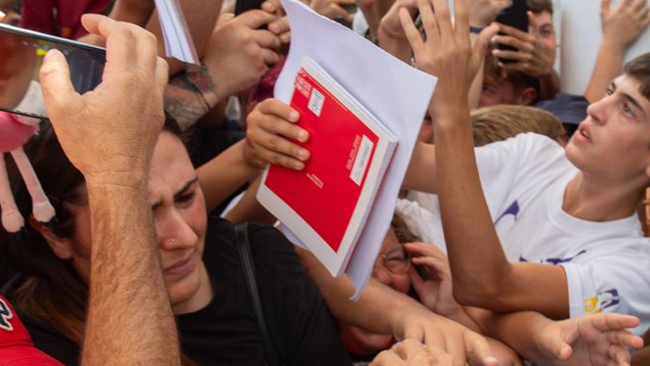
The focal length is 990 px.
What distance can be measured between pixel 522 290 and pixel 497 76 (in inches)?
73.7

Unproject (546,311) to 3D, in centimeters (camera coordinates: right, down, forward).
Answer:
(55, 32, 241)

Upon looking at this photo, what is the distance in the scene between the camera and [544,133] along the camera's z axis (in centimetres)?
324

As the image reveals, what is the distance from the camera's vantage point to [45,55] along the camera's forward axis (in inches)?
69.3

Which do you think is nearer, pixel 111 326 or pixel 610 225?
pixel 111 326

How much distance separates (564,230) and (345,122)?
1.00 metres

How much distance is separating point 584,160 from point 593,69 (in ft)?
5.15

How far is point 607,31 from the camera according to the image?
406cm

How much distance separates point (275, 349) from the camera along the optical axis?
2067 mm

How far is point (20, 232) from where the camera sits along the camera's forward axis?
2.15 metres

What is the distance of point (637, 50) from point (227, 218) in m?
2.17

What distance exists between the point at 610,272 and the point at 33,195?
4.50ft

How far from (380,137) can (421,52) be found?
18.7 inches

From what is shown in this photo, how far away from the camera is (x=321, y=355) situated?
210 cm

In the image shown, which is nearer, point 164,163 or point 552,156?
point 164,163

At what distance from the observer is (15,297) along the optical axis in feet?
6.92

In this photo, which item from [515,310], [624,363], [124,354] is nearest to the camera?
[124,354]

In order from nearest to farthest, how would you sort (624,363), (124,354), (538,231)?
(124,354) < (624,363) < (538,231)

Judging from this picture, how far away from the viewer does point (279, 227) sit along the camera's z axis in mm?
2529

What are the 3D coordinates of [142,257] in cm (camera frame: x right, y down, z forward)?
(-28, 12, 159)

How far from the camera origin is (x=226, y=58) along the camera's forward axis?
9.22ft

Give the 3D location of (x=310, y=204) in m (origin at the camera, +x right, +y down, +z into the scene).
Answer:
(-0.03, 0.05, 2.13)

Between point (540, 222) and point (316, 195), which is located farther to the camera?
point (540, 222)
